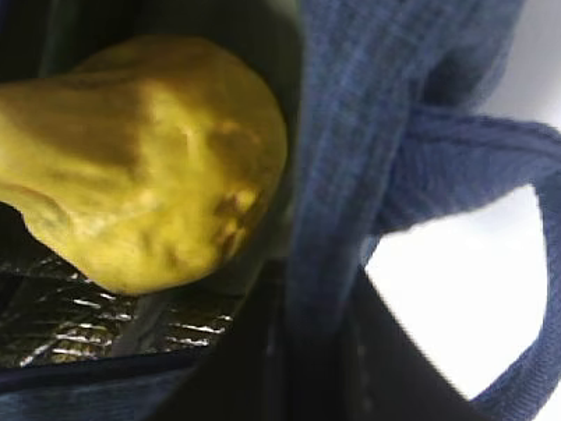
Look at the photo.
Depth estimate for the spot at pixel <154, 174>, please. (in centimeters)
15.8 cm or so.
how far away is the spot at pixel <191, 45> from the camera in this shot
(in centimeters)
18.5 cm.
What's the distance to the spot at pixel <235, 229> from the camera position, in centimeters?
That's 17.3 cm.
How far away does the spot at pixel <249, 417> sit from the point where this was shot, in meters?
It's 0.075 m away.
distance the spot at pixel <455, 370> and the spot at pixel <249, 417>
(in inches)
I'd say 8.5 in.
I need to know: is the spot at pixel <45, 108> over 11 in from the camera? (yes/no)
No.
